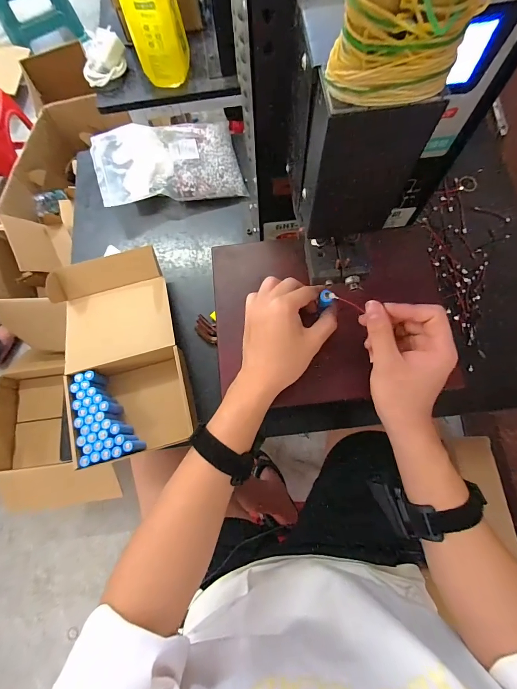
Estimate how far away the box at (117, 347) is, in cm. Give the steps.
Opposite edges: (108, 256), (151, 449)
Real size ≈ 30.2 cm
Size in the image = √((151 − 108)² + (449 − 256)²) = 198 px
Focal length ≈ 320 px
Distance from the camera = focal length × real size ÷ size in the image = 320 × 30.2 ÷ 198 = 48.8 cm
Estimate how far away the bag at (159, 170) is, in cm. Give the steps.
Opposite edges: (93, 167), (236, 156)
Real size ≈ 25.7 cm
Size in the image = √((236 − 93)² + (167 − 156)²) = 143 px
Distance from the camera = focal length × real size ÷ size in the image = 320 × 25.7 ÷ 143 = 57.5 cm
